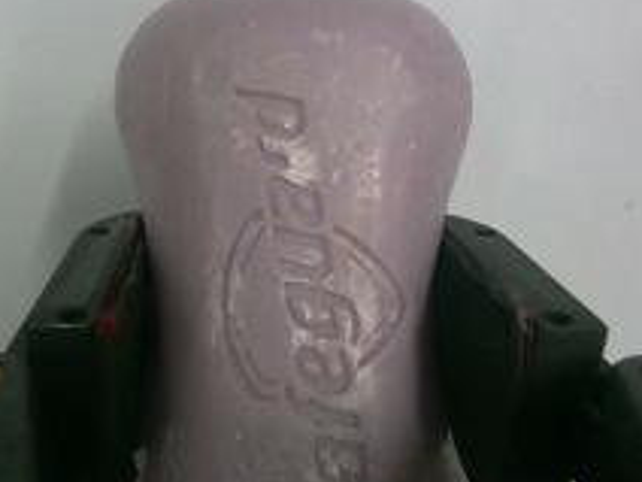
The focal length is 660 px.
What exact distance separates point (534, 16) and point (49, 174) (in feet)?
0.377

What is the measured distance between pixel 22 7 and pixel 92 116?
0.101 ft

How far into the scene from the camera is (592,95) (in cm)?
15.6

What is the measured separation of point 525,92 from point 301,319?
10.5 cm

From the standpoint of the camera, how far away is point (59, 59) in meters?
0.145

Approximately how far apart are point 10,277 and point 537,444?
0.116 m

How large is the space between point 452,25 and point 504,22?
11 millimetres

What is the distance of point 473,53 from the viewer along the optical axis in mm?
154

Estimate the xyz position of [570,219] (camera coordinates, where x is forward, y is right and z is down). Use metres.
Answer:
(0.154, 0.054, -0.005)

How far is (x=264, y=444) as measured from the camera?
6.8 centimetres

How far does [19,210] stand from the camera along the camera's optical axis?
14.2 centimetres

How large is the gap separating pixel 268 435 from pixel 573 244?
0.350 feet

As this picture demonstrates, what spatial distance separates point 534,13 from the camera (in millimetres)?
155

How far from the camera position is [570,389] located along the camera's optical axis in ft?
0.245

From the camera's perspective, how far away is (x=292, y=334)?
7.0cm

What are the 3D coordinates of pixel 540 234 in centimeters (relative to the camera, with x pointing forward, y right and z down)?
(15.3, 4.7, -0.1)

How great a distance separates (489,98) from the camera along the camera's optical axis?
153mm

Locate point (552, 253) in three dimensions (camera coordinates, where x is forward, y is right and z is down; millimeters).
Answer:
(153, 50, 3)
